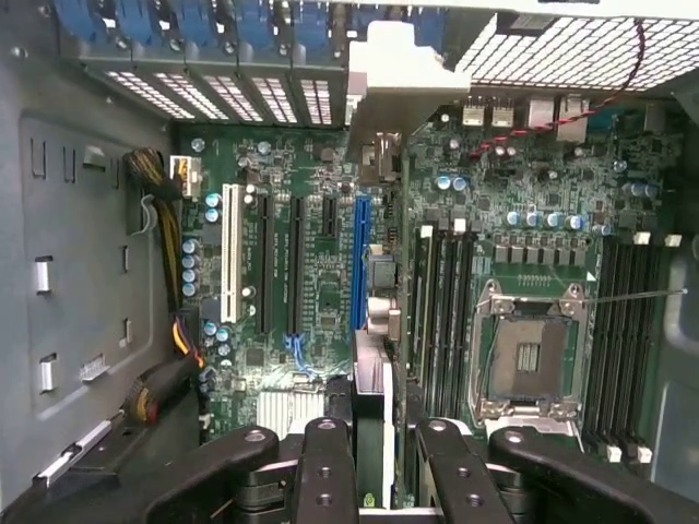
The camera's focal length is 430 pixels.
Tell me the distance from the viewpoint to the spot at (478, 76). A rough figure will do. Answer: About 9 inches.
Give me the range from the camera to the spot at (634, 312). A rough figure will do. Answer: About 11 inches.
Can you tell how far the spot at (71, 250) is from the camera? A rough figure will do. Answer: About 7 inches.
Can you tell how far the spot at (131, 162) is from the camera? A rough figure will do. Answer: About 8 inches.
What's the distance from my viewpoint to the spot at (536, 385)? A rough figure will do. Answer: About 11 inches.
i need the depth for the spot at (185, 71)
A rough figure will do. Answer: About 7 inches.
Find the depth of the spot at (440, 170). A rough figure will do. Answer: About 11 inches.
